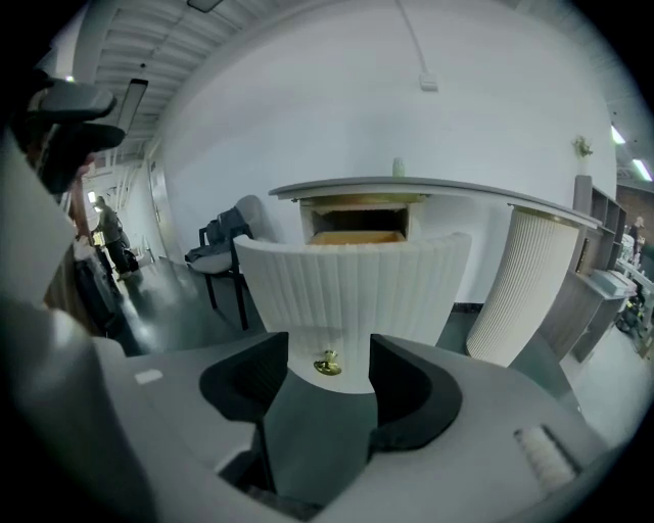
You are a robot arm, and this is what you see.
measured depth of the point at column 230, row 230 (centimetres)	73
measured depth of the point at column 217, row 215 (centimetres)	123
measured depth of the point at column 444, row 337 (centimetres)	71
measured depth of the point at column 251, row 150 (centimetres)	88
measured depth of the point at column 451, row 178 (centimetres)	60
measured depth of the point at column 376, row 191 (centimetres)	24
